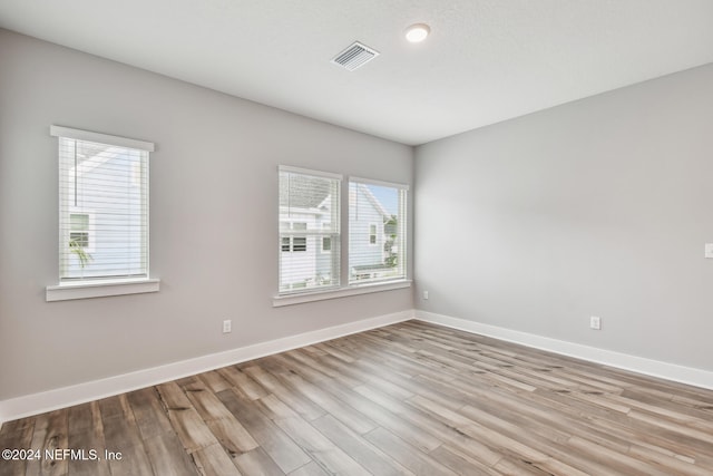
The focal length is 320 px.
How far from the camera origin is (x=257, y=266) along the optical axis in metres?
3.43

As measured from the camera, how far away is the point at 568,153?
346 cm

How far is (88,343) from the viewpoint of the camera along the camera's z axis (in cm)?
251

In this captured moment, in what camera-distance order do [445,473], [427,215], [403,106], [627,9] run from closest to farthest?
[445,473] → [627,9] → [403,106] → [427,215]

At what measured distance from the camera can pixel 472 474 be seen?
1.72 metres

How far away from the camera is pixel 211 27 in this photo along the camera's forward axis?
2.23 meters

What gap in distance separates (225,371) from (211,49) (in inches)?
110

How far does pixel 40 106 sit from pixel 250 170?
1.59 metres

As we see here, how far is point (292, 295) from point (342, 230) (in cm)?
106

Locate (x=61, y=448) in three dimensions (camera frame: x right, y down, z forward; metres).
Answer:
(-1.77, 1.27, 1.94)

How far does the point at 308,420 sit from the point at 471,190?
11.2ft

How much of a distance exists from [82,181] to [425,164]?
13.3 ft

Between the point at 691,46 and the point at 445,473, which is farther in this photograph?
the point at 691,46

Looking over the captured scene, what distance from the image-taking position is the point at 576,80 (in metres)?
2.96

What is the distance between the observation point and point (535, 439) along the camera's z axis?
201 cm

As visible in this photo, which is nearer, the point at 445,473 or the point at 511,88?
the point at 445,473

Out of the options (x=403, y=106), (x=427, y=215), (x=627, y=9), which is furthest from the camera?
(x=427, y=215)

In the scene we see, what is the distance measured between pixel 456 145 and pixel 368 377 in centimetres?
327

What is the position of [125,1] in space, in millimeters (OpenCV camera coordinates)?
(-1429, -1460, 1990)

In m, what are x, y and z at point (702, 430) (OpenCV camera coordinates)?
(2.25, 1.25, 2.09)

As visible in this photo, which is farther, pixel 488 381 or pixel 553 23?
pixel 488 381

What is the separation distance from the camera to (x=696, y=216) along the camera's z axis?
274 centimetres

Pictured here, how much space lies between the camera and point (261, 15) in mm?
2113
